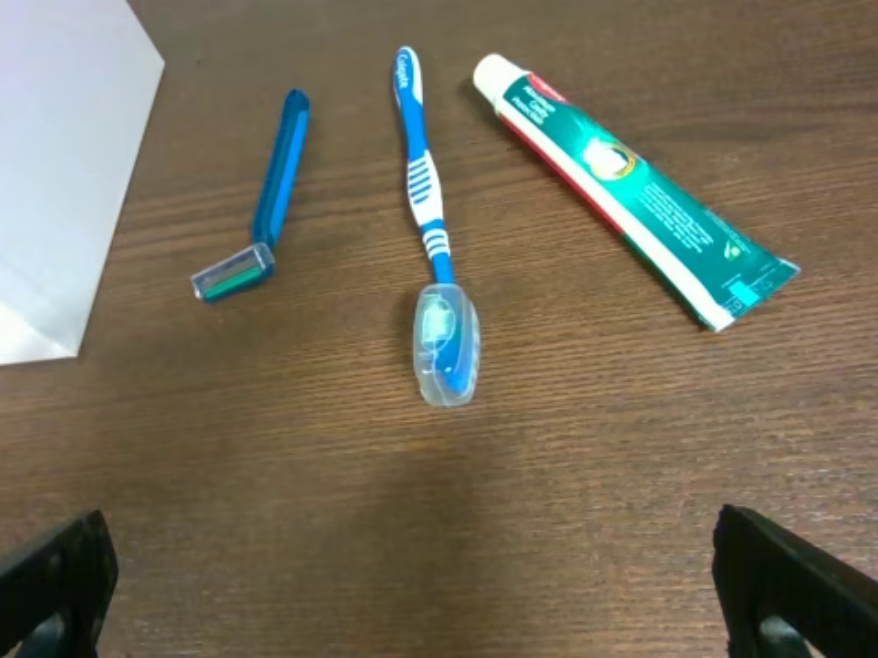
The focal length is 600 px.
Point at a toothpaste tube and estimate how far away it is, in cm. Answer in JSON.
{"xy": [723, 273], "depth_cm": 19.1}
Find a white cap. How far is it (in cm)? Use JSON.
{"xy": [496, 74], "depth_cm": 24.3}
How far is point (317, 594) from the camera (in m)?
0.177
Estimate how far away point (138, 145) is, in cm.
30.4
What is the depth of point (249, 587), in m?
0.182
